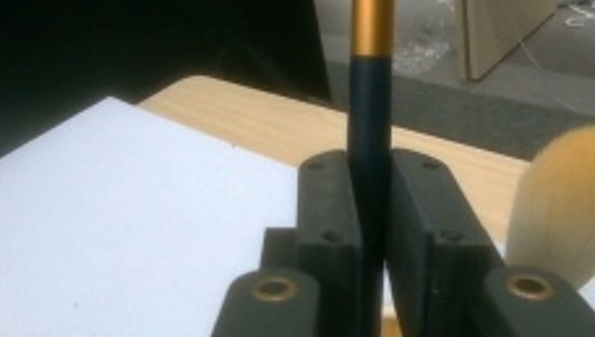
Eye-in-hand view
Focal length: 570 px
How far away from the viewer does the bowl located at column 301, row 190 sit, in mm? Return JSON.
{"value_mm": null}
Report the depth value at the surface at column 233, row 194. Use mm. Return JSON.
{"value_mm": 399}
Which is the closer of the two, the surface at column 123, row 71 or the surface at column 572, row 56? Return JSON.
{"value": "surface at column 123, row 71"}
